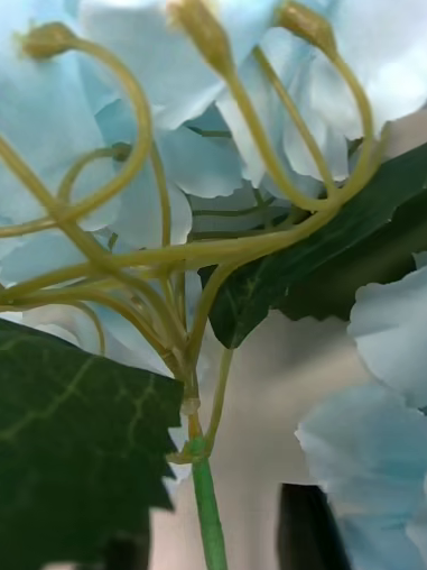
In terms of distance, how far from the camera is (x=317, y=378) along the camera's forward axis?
130mm

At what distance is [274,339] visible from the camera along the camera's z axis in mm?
132

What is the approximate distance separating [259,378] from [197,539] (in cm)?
5.1

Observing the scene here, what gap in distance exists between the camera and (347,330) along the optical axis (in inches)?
5.02

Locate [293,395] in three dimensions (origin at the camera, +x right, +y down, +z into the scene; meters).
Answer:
(0.024, 0.033, 0.130)

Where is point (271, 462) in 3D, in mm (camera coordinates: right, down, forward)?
(17, 52, 130)

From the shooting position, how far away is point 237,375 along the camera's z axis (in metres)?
0.132

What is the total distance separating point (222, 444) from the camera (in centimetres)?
13.1

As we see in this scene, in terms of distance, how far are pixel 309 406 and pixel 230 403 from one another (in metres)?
0.023

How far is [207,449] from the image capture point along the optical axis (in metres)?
0.131

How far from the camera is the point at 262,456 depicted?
13.0 cm

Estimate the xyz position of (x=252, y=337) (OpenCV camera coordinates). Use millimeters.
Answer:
(12, 16, 132)

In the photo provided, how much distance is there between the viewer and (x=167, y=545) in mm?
131

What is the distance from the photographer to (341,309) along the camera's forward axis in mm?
130
